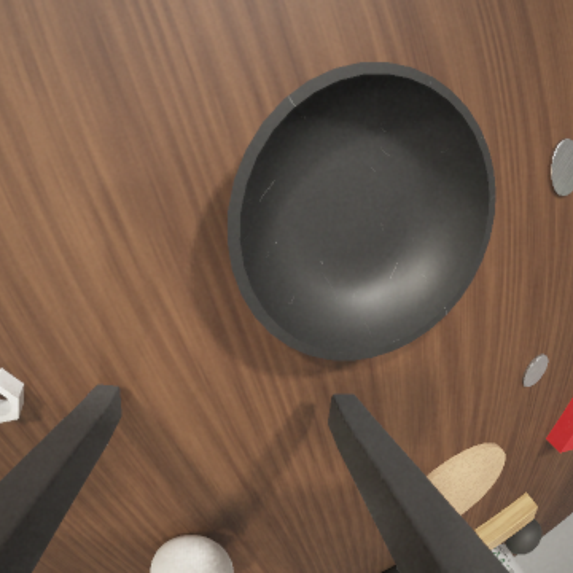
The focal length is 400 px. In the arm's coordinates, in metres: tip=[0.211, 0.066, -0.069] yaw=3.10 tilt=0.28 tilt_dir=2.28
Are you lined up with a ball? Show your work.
Ball: at (526, 538)
Going straight down, the gripper lands at: (219, 387)
Offset right in the image ≈ 0.287 m
Offset up in the image ≈ -0.222 m
Image right, in the arm's axes = (cos(yaw), sin(yaw)) = (cos(3.10), sin(3.10)) = (-0.999, 0.042)
Image up, in the arm's axes = (-sin(yaw), cos(yaw)) = (-0.042, -0.999)
Move = offset right × image right + offset up × image up = 0.287 × (-0.999, 0.042) + (-0.222) × (-0.042, -0.999) = (-0.277, 0.234) m
New position = tip + move = (0.211, 0.066) + (-0.277, 0.234) = (-0.066, 0.300) m
Length of the move = √((-0.277)² + 0.234²) = 0.363 m
Lined up (within 0.02 m)? 0.363 ≥ 0.02, so no
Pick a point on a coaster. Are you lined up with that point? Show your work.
Coaster: at (468, 475)
Going straight down, the gripper lands at: (219, 387)
Offset right in the image ≈ 0.155 m
Offset up in the image ≈ -0.095 m
Image right, in the arm's axes = (cos(yaw), sin(yaw)) = (cos(3.10), sin(3.10)) = (-0.999, 0.042)
Image up, in the arm's axes = (-sin(yaw), cos(yaw)) = (-0.042, -0.999)
Move = offset right × image right + offset up × image up = 0.155 × (-0.999, 0.042) + (-0.095) × (-0.042, -0.999) = (-0.151, 0.101) m
New position = tip + move = (0.211, 0.066) + (-0.151, 0.101) = (0.060, 0.167) m
Length of the move = √((-0.151)² + 0.101²) = 0.182 m
Lined up (within 0.02 m)? 0.182 ≥ 0.02, so no
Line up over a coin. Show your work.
Coin: at (564, 166)
Going straight down, the gripper lands at: (219, 387)
Offset right in the image ≈ 0.145 m
Offset up in the image ≈ 0.089 m
Image right, in the arm's axes = (cos(yaw), sin(yaw)) = (cos(3.10), sin(3.10)) = (-0.999, 0.042)
Image up, in the arm's axes = (-sin(yaw), cos(yaw)) = (-0.042, -0.999)
Move = offset right × image right + offset up × image up = 0.145 × (-0.999, 0.042) + 0.089 × (-0.042, -0.999) = (-0.149, -0.083) m
New position = tip + move = (0.211, 0.066) + (-0.149, -0.083) = (0.062, -0.017) m
Length of the move = √((-0.149)² + (-0.083)²) = 0.171 m
Lined up before the move (within 0.02 m)? 0.171 ≥ 0.02, so no
